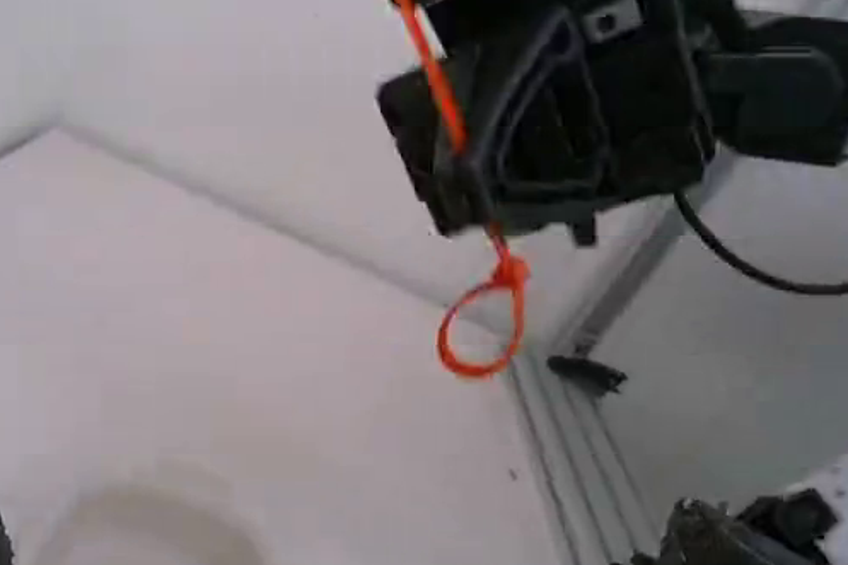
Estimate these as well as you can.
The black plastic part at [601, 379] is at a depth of 34.8 inches.
